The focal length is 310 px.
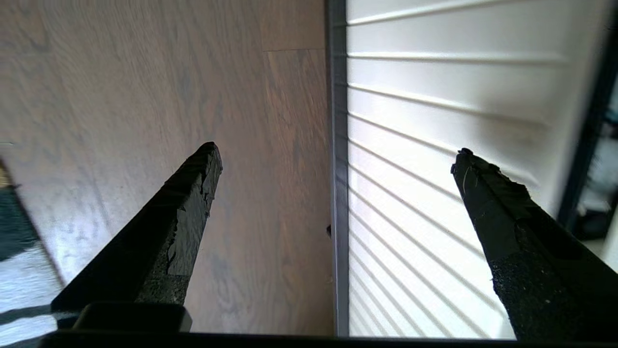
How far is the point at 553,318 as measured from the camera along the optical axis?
0.07 metres

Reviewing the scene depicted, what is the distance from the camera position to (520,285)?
80 millimetres

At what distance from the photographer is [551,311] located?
0.07 metres

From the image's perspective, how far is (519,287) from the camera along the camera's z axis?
81 millimetres

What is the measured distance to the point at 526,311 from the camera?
3.03 inches

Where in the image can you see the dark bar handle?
(336, 145)
